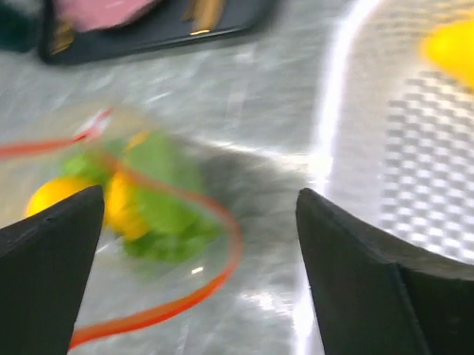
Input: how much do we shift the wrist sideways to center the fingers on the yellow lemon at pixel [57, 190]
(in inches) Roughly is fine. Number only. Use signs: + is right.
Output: -5
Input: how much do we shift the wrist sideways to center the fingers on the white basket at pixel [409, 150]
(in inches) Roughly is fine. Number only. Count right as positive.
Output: 6
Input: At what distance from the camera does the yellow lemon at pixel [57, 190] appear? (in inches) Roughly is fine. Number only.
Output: 13
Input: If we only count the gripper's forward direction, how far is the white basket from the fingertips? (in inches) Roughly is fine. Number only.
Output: 4
